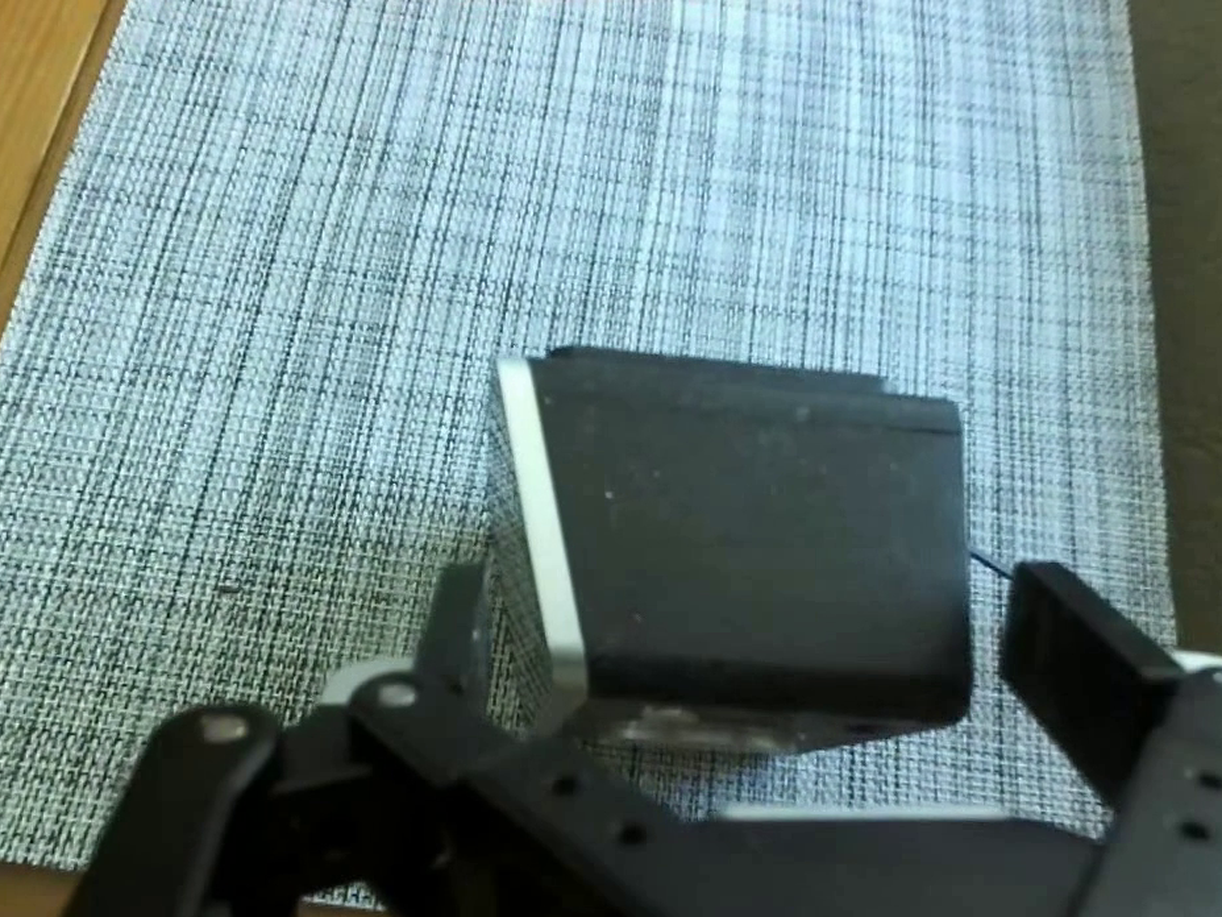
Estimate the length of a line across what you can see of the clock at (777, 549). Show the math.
Actual size ≈ 7.6 cm
Endpoints: (526, 553), (966, 547)
Apparent size = √((966 - 526)² + (553 - 547)²) = 440 px
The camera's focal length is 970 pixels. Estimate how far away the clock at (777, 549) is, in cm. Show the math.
Depth = focal length · actual size / apparent size = 970 · 7.6 / 440 = 16.8 cm
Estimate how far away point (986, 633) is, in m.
0.257
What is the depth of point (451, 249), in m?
0.280
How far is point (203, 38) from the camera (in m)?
0.297
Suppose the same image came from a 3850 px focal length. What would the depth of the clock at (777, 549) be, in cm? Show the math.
Depth = focal length · actual size / apparent size = 3850 · 7.6 / 440 = 66.5 cm
